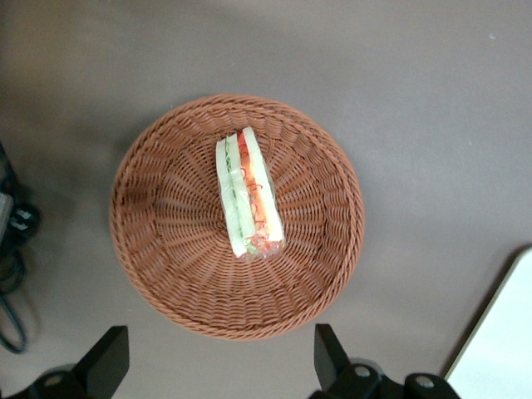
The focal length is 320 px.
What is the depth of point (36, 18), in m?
0.378
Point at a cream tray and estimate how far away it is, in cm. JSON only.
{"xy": [502, 341], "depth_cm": 45.2}
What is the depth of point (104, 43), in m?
0.382
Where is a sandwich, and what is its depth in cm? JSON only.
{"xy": [249, 192], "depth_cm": 31.5}
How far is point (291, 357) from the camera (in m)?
0.470
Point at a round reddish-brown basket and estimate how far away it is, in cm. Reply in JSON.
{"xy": [166, 248], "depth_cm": 42.6}
